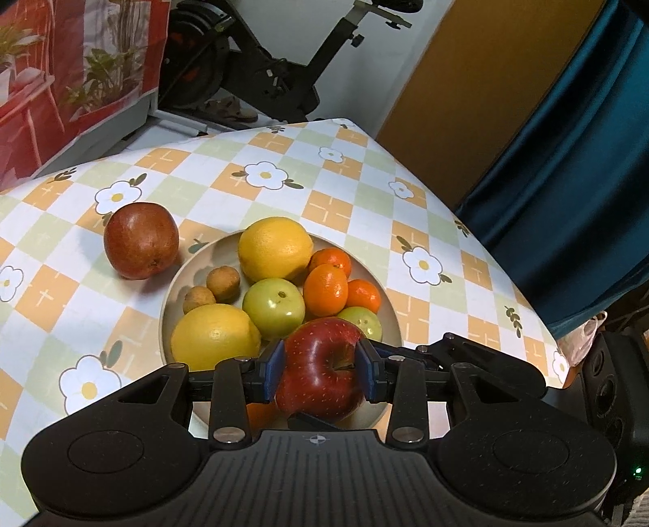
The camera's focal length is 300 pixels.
Q: What's the depth to the spot at (339, 135)? Answer in m.
A: ~0.479 m
Q: Pick the farther one: the dark red fruit located at (141, 240) or the red apple located at (323, 369).
A: The dark red fruit
Q: What's the camera depth reading for the checked floral tablecloth located at (356, 191)? Answer in m.
A: ~0.392 m
Q: Q: distance between the spot at (397, 514) and the red apple located at (323, 369)? Answer in m.
A: ~0.112 m
Q: I want to know how far the dark red fruit located at (141, 240) is from the beige plate located at (179, 284). Answer in m.
A: ~0.045 m
Q: Tell me the distance from the viewpoint to the spot at (412, 286). Answer in m.
A: ~0.325 m
Q: Compute the depth of the beige plate located at (179, 284) in camera coordinates. Answer in m.
A: ~0.216 m
